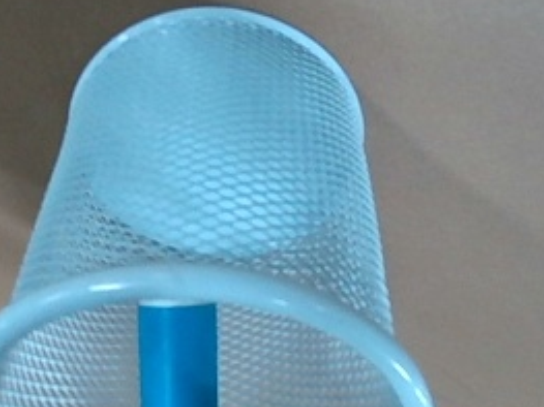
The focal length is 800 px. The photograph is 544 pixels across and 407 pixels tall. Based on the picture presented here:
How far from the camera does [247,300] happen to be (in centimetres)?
12.3

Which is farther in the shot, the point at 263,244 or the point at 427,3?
the point at 427,3

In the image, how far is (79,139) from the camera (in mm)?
166

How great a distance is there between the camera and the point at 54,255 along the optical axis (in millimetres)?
135

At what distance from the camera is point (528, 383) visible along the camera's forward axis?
0.286 metres

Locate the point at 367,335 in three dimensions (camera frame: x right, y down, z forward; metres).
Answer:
(0.015, 0.021, 0.130)

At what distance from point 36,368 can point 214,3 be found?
0.096m

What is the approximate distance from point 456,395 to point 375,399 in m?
0.135

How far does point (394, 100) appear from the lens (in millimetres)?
213

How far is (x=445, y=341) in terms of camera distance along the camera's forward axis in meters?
0.273

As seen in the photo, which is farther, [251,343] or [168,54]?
[251,343]

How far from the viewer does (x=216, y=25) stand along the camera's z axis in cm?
18.9

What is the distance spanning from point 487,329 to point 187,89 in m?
0.151

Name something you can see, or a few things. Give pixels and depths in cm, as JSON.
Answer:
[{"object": "blue cup", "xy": [195, 296], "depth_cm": 12.2}]

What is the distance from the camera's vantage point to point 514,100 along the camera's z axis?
0.700ft

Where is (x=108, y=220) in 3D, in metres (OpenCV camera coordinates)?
(-0.028, 0.003, 0.136)

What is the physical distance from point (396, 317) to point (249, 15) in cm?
11.8

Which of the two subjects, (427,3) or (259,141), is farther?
(427,3)
